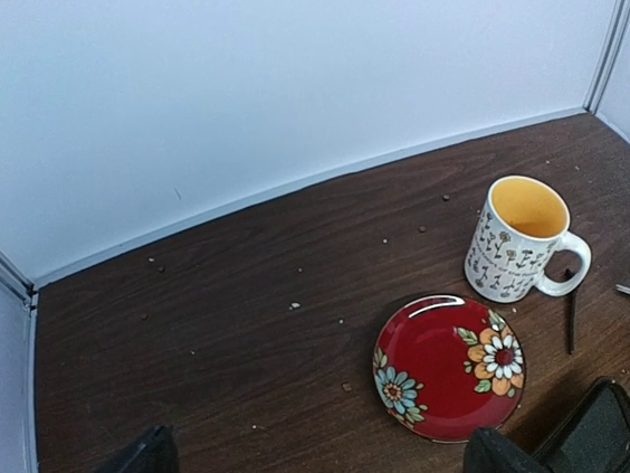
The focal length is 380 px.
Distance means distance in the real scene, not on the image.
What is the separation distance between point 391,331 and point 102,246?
433mm

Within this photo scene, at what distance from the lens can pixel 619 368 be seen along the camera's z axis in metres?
0.315

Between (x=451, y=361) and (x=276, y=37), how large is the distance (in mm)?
406

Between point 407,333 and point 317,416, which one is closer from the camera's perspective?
point 317,416

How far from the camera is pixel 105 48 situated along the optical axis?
0.331m

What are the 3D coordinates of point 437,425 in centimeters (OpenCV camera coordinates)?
(11.4, 17.5, 30.7)

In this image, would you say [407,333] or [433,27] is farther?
[433,27]

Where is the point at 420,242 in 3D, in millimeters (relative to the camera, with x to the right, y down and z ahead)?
(132, 6, 459)

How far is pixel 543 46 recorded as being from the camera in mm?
527

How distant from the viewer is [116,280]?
46.4 centimetres

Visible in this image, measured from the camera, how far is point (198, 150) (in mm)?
470

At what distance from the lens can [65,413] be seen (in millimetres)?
342

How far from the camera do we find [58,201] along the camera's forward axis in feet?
1.412

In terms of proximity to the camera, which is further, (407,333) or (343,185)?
(343,185)

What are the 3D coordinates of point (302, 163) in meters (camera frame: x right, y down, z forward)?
(-0.019, -0.107, 0.548)

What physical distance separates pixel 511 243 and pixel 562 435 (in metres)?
0.186

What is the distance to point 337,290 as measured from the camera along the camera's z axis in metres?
0.425

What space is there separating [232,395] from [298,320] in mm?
109

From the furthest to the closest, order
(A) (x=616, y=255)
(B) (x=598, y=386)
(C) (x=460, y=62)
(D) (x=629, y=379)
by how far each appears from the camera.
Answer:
1. (C) (x=460, y=62)
2. (A) (x=616, y=255)
3. (D) (x=629, y=379)
4. (B) (x=598, y=386)

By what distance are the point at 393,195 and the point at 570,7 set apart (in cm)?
49.4

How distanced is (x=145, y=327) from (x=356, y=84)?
414 mm

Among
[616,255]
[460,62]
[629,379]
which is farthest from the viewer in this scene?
[460,62]

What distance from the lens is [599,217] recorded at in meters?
0.458
